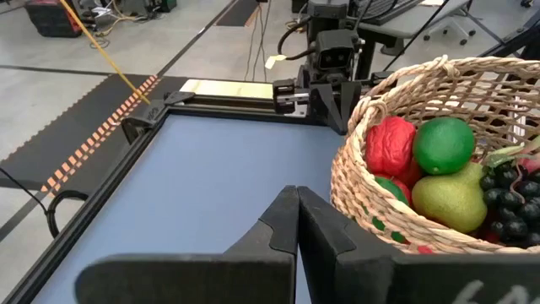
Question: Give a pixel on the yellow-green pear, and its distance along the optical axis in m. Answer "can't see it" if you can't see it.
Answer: 450,198, 0.32 m

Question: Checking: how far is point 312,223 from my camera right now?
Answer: 0.08 m.

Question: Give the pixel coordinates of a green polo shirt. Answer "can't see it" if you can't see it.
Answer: can't see it

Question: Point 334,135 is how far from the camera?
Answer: 0.60 m.

